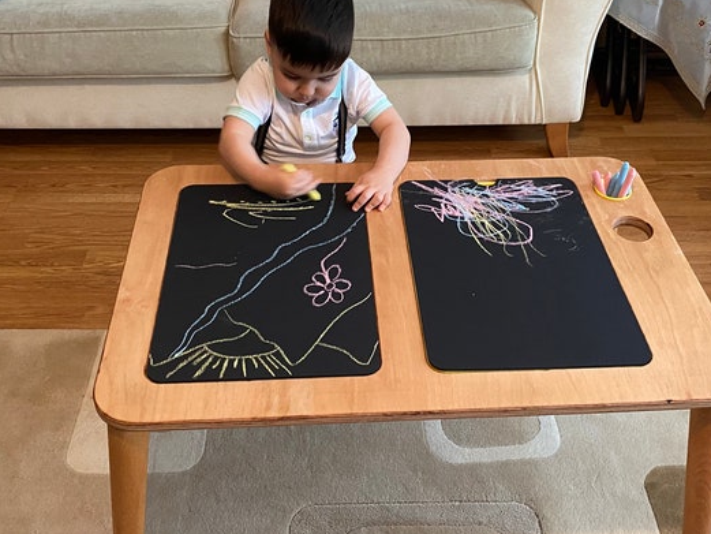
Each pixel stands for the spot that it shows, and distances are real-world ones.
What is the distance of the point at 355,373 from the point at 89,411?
29.1 inches

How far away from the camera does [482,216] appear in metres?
1.26

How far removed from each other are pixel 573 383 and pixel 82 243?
4.40 ft

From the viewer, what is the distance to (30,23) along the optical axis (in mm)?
1921

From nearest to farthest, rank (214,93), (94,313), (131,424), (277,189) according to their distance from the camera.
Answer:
(131,424)
(277,189)
(94,313)
(214,93)

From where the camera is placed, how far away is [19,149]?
2285 mm

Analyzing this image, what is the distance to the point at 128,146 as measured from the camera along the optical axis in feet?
7.52

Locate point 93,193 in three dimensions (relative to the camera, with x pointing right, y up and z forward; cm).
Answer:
(-69, 19, 211)

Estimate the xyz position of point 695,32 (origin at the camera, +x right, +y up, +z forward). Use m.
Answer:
(0.92, 0.63, 2.11)

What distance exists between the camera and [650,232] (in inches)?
48.7

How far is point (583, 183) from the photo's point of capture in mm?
1333

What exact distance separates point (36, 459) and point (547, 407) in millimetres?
943

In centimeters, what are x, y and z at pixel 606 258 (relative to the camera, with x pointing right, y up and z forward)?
(37, 1, 118)

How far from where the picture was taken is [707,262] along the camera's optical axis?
6.17ft

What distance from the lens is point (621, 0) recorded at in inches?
84.7

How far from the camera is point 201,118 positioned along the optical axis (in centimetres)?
212

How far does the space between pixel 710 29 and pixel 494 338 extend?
1497 millimetres

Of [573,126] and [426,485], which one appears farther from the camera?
[573,126]

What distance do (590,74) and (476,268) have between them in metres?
1.72

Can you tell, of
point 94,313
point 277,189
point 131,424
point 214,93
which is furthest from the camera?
point 214,93

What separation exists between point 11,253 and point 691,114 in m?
1.97

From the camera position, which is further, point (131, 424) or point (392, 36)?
point (392, 36)

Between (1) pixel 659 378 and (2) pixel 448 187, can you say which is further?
(2) pixel 448 187
